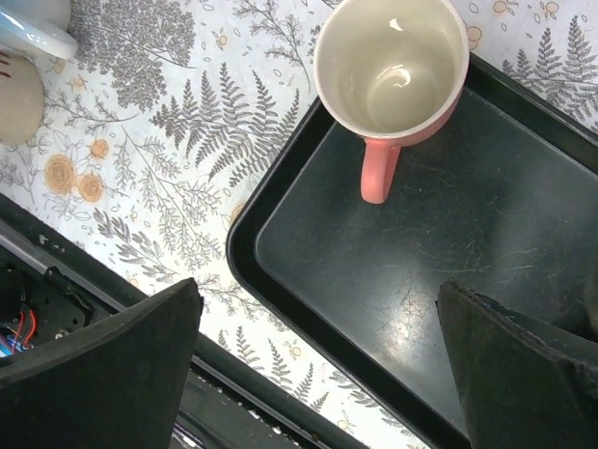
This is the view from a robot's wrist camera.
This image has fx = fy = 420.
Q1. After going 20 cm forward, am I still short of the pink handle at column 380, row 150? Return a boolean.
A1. false

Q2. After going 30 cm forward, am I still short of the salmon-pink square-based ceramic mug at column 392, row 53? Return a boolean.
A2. false

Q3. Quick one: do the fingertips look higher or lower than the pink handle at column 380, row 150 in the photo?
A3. lower

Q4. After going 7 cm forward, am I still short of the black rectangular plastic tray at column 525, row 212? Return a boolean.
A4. true

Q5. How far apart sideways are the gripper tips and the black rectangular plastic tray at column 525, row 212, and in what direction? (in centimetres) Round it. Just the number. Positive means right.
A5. 15

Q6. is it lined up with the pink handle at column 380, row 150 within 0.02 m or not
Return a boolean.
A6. false

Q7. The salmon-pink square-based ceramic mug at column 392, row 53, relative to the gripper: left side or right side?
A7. right

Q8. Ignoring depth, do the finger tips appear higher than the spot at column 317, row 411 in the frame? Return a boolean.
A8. true

